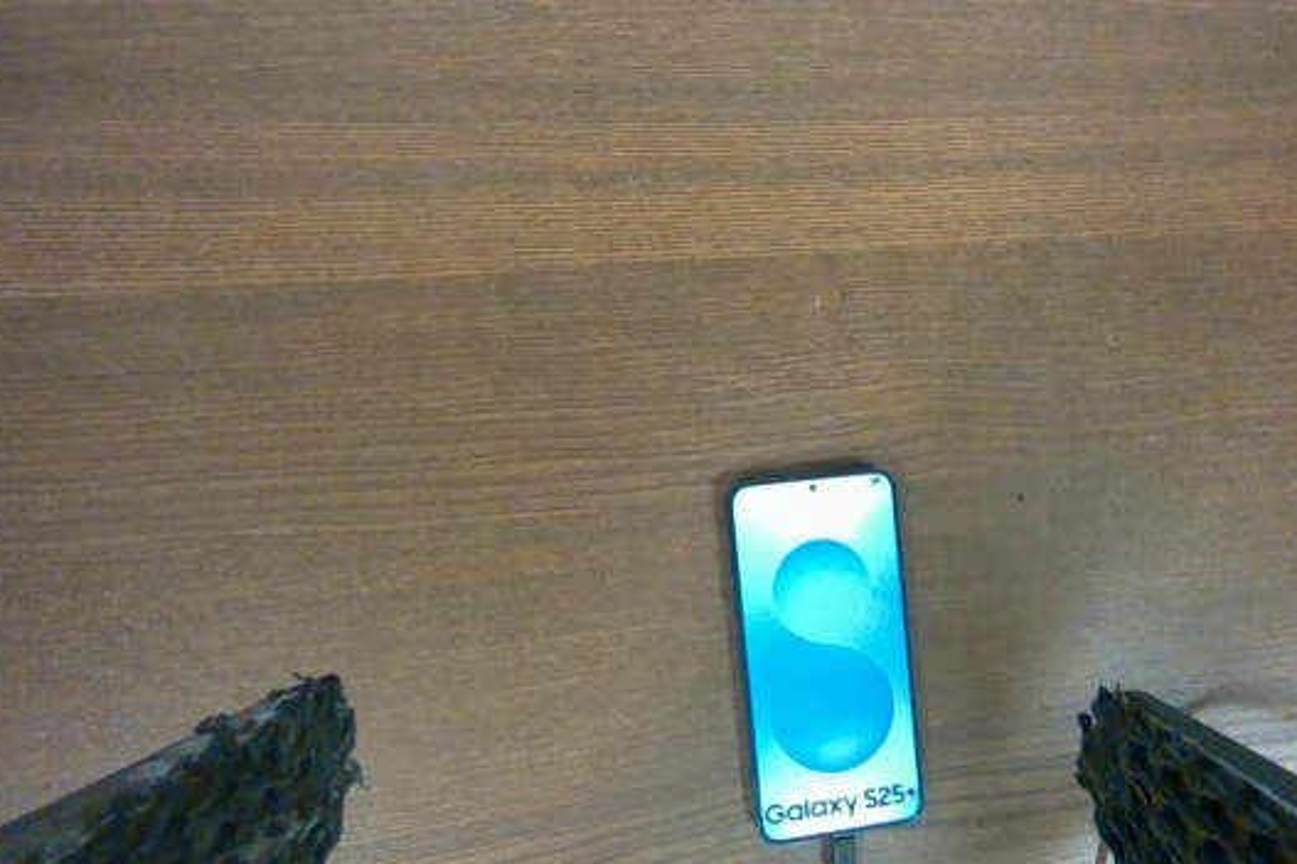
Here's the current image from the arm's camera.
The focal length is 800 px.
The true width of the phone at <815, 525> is 7.5cm.
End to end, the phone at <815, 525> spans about 15.8cm.
